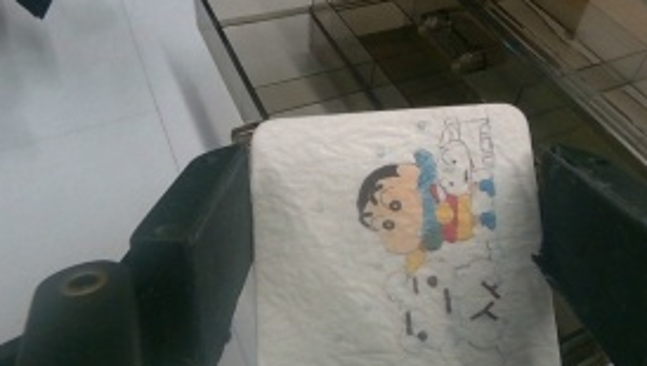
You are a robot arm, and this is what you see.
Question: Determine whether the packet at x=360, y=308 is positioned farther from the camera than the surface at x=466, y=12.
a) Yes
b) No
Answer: b) No

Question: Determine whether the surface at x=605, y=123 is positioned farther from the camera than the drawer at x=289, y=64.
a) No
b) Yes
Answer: a) No

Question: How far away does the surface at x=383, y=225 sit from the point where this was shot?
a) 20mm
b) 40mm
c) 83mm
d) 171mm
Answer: c) 83mm

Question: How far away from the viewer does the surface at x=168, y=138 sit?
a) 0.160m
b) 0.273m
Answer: b) 0.273m

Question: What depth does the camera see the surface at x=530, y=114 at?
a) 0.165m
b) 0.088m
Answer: a) 0.165m

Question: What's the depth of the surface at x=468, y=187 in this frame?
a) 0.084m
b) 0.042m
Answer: a) 0.084m

